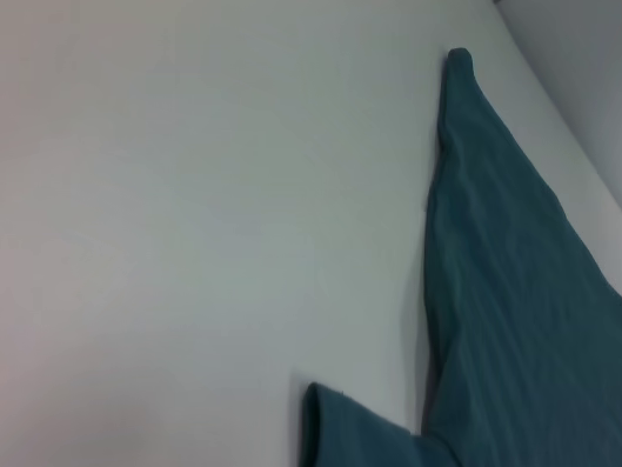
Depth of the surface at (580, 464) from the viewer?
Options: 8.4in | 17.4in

17.4in

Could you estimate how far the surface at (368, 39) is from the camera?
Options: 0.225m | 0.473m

0.473m

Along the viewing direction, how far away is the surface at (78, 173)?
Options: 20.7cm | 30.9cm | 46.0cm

20.7cm

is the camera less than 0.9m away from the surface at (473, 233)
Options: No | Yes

Yes

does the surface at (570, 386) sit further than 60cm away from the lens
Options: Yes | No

No

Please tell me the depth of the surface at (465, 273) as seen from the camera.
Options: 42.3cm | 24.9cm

42.3cm

